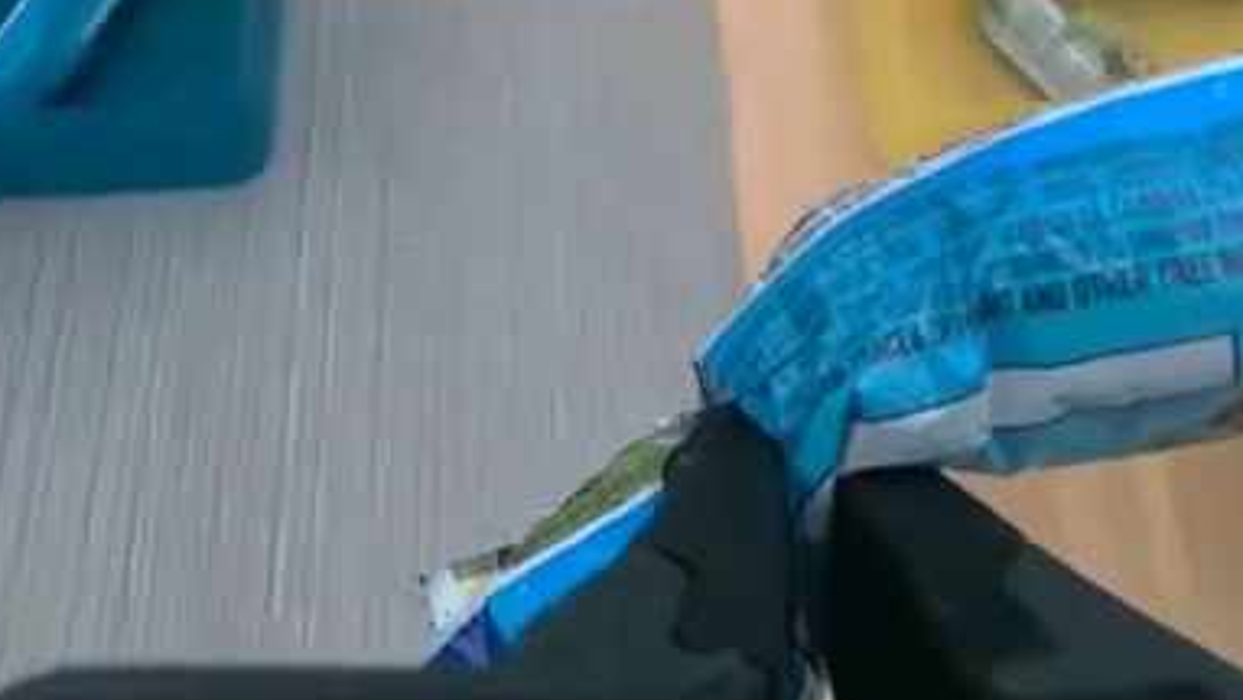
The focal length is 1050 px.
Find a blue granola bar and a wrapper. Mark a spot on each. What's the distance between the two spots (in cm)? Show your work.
Blue granola bar: at (1169, 297), depth ≈ 8.7 cm
Wrapper: at (776, 402), depth ≈ 9.6 cm
Gap across the image ≈ 3.4 cm
Depth gap = 9.6 − 8.7 = 0.9 cm
Distance = √(gap across the image² + depth gap²) = √(3.4² + 0.9²) = 3.5 cm
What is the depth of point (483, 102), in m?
0.44
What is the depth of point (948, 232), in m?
0.09
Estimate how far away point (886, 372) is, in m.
0.09
